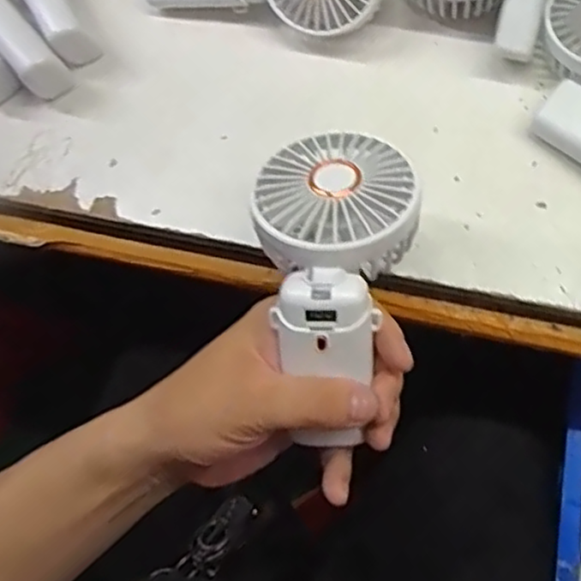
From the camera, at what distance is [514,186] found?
41.3 cm

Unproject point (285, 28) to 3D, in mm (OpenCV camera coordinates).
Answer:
(-4, -197, 477)

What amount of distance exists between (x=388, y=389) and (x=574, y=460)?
0.292 m

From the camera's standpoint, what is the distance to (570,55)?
38.5 cm

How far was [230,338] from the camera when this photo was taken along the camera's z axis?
0.345 meters

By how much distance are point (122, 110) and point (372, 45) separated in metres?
0.185

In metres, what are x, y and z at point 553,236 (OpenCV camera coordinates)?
(0.168, -0.034, 0.398)

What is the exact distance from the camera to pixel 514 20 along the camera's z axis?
39.5 cm

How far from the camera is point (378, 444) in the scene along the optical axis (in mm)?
336

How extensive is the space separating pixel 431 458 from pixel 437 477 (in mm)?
19

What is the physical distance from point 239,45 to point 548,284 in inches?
11.06

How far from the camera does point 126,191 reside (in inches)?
18.45

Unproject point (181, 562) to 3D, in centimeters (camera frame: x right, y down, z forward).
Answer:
(-7.1, 19.2, 55.1)

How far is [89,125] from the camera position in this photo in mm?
490

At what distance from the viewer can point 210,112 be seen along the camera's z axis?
1.546 feet

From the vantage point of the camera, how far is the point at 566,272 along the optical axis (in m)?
0.391
